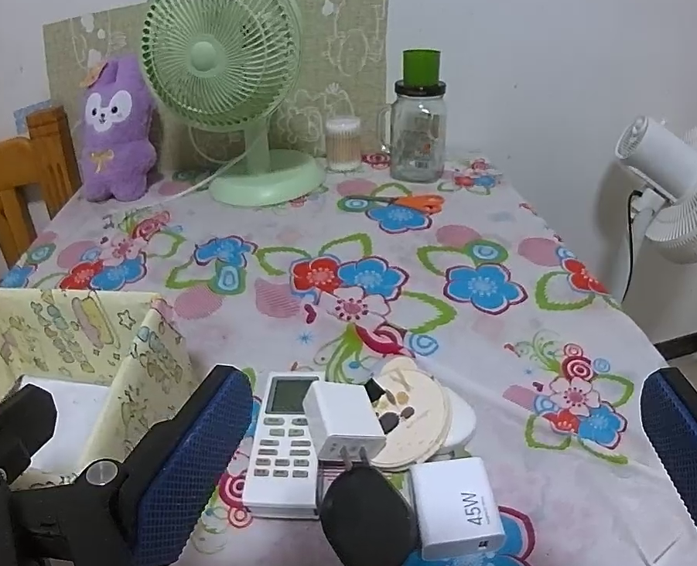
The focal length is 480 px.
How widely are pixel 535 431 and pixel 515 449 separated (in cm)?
2.2

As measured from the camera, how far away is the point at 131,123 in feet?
2.081

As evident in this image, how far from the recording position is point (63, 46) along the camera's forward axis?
24.69 inches

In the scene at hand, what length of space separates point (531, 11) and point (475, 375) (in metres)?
0.630

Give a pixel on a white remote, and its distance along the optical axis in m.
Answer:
(284, 438), 0.293 m

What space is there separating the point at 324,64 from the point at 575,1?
1.462 ft

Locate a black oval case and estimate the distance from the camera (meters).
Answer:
(369, 519), 0.235 meters

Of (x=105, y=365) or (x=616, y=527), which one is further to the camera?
(x=105, y=365)

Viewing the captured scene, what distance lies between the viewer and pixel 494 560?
0.232 m

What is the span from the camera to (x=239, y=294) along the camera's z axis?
1.527 feet

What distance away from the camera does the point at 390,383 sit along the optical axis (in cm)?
32.7

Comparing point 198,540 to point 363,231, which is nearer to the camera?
point 198,540

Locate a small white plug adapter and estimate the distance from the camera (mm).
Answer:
(342,418), 281 mm

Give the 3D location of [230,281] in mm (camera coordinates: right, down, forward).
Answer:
(-122, 0, 481)

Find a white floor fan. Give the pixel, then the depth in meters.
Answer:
[690, 190], 0.642 meters

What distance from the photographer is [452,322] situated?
411 millimetres

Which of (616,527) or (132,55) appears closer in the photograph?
(616,527)

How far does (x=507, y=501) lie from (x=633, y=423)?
4.65 inches

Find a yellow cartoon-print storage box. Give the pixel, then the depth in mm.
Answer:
(63, 325), 326 mm

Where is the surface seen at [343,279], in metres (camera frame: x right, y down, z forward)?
(-0.005, -0.003, 0.480)

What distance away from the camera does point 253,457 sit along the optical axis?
281 mm

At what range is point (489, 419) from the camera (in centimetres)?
31.9
